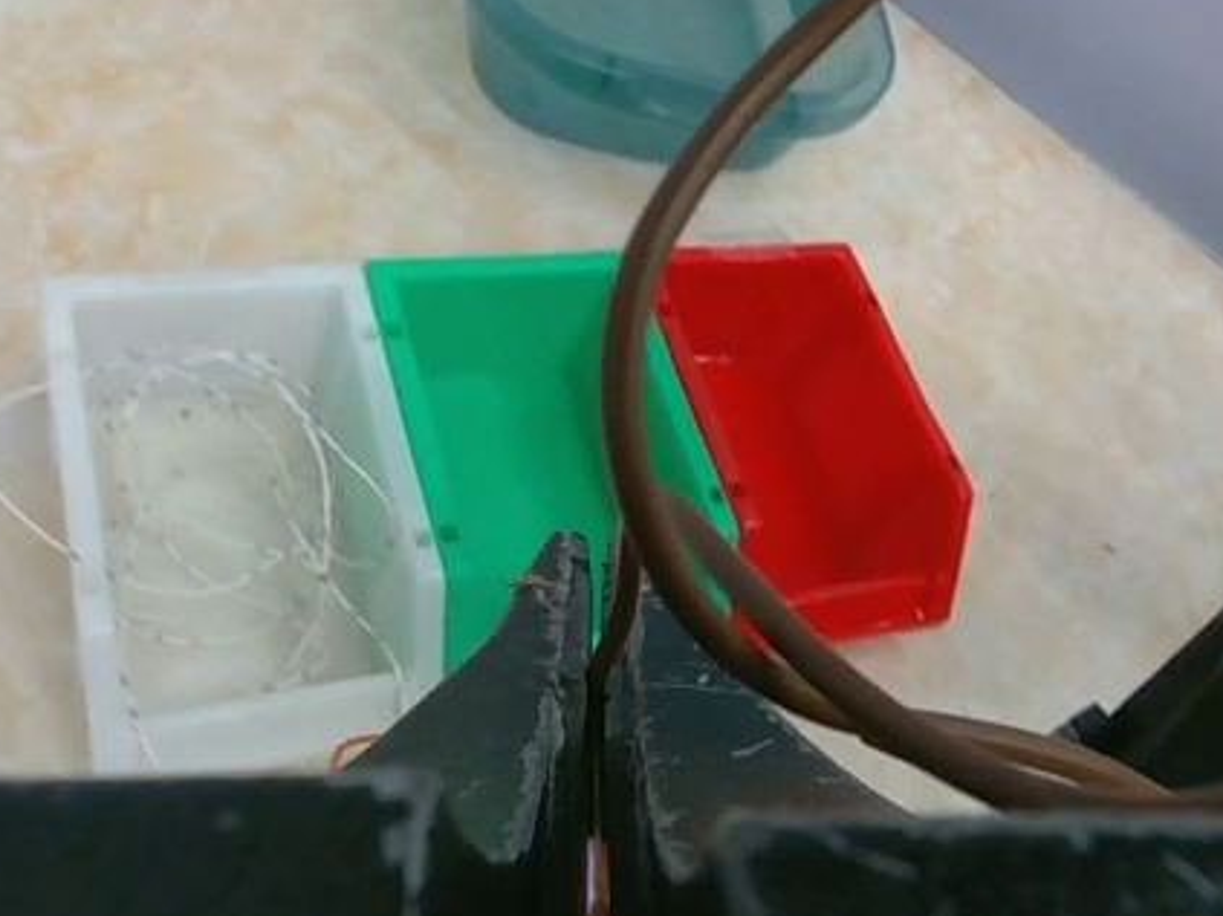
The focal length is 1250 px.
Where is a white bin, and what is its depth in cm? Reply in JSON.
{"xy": [183, 671], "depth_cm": 46.8}
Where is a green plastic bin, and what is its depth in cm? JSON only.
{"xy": [490, 319], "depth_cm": 54.9}
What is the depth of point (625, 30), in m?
0.76
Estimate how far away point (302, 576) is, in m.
0.50
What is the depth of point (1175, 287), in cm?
80.4
